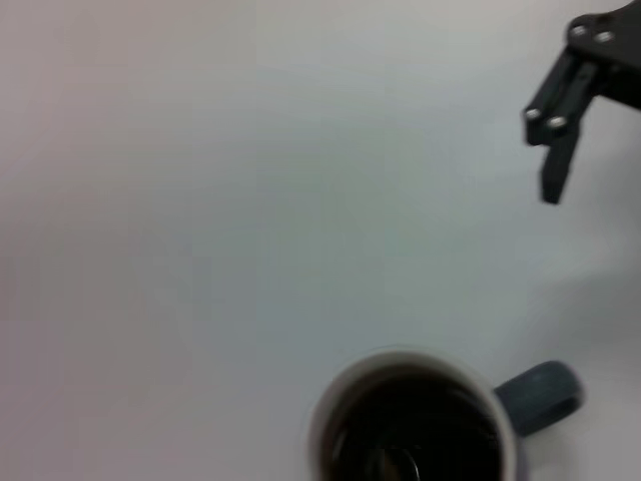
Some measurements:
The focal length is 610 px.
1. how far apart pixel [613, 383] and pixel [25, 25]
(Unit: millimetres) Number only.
526
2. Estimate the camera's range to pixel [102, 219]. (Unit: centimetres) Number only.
42.2
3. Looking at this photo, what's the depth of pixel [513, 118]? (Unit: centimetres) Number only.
37.1
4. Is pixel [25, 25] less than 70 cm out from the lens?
Yes.
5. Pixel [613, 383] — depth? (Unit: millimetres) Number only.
294
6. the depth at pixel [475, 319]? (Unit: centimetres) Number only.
32.4
